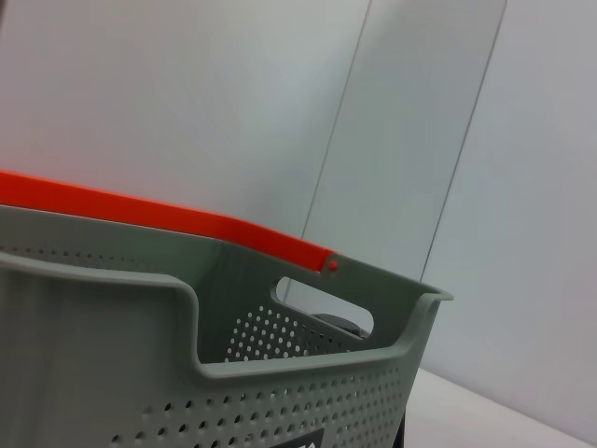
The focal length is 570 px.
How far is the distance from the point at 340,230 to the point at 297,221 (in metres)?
0.097

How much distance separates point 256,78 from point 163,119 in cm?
11.7

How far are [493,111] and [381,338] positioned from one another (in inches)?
24.04

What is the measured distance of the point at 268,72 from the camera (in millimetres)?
579

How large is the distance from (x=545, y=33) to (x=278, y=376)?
839 millimetres

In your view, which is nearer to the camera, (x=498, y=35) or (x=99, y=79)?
(x=99, y=79)

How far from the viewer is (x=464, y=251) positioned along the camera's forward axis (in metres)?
0.956

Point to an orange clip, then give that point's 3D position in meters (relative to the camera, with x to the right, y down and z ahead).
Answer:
[169, 213], at (-0.110, -0.013, 0.507)

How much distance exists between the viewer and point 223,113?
55.0cm

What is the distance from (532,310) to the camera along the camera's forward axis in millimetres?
891

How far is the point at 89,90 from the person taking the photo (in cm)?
44.3

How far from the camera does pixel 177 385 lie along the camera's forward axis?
221 millimetres

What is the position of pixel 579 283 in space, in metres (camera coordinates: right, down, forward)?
(0.428, 0.082, 0.855)

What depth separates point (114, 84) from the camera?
0.457 metres

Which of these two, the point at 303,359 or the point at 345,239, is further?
the point at 345,239

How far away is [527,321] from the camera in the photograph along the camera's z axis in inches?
35.20

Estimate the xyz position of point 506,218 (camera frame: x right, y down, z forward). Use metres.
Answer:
(0.343, -0.015, 0.920)
